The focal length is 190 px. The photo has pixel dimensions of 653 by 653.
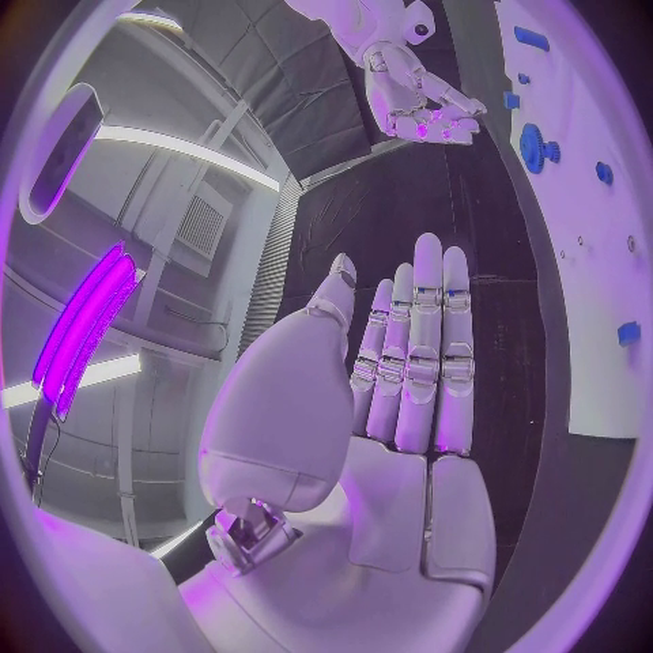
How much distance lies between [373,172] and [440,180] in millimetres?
447

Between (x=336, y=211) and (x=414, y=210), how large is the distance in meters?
0.528

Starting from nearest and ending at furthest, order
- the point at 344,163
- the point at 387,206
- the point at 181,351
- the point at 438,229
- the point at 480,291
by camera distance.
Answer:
the point at 480,291 < the point at 438,229 < the point at 387,206 < the point at 344,163 < the point at 181,351

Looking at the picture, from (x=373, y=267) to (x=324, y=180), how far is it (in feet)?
2.872

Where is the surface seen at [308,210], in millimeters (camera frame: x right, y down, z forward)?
(-169, -749, 1324)

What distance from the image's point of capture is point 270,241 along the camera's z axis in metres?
1.702

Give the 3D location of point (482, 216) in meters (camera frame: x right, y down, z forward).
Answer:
(0.631, -0.372, 0.549)

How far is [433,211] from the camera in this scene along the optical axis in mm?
701

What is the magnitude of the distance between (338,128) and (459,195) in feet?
2.817

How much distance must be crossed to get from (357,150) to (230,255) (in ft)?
5.696

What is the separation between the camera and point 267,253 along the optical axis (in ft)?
5.471

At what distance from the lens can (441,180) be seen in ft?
2.273

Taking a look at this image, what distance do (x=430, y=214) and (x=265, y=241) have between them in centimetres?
157.0

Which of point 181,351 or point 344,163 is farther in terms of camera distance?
point 181,351

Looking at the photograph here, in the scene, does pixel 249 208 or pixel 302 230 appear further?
pixel 249 208

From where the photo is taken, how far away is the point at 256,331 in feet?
4.772

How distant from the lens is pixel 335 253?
1040mm

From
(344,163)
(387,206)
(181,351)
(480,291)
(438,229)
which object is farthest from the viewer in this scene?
(181,351)

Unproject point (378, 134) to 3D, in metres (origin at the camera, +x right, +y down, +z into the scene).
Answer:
(0.335, -1.063, 0.954)

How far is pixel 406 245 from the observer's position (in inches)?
30.14

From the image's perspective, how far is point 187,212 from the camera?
1531mm

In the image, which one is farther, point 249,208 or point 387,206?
point 249,208

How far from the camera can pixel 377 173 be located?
0.964 metres
